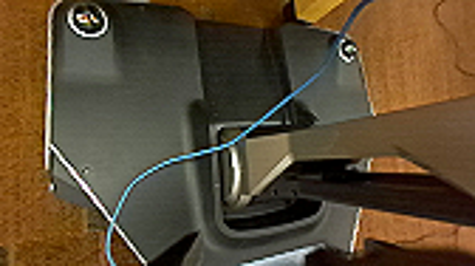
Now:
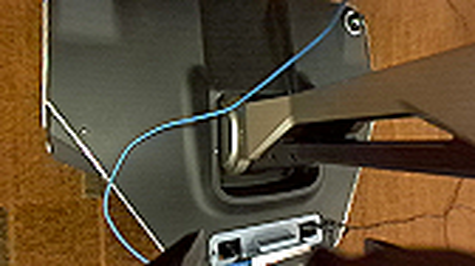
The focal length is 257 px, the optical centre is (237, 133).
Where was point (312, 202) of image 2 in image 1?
[316, 232]
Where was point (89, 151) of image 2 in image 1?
[91, 191]
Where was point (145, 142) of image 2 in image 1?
[148, 179]
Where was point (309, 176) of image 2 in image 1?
[312, 207]
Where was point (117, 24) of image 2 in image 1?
[118, 64]
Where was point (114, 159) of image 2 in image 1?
[117, 197]
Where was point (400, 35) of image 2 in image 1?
[392, 55]
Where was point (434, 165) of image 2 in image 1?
[433, 209]
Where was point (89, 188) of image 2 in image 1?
[91, 222]
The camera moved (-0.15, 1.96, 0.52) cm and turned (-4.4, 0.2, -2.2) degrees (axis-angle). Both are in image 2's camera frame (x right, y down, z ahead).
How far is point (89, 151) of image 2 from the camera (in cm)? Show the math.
Same point in image 1: (91, 191)
Lens distortion: small
With the camera's turn undone = (91, 191) rotated by (4.4, -0.2, 2.2) degrees = (90, 165)
Disparity in y = 165 − 151 = 14 px
Pixels from centre = 165 − 133 = 32 px
Depth = (focal length × move down − pixels from centre × move ahead) / disparity = (257 × 1.96 − 32 × 0.52) / 14 = (503.72 − 16.64) / 14 = 487.08 / 14 = 34.8 cm
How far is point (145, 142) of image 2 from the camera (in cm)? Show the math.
Same point in image 1: (148, 179)
Lens distortion: small
With the camera's turn undone = (148, 179) rotated by (4.4, -0.2, 2.2) degrees = (147, 155)
Disparity in y = 155 − 142 = 13 px
Pixels from centre = 155 − 133 = 22 px
Depth = (focal length × move down − pixels from centre × move ahead) / disparity = (257 × 1.96 − 22 × 0.52) / 13 = (503.72 − 11.44) / 13 = 492.28 / 13 = 37.9 cm
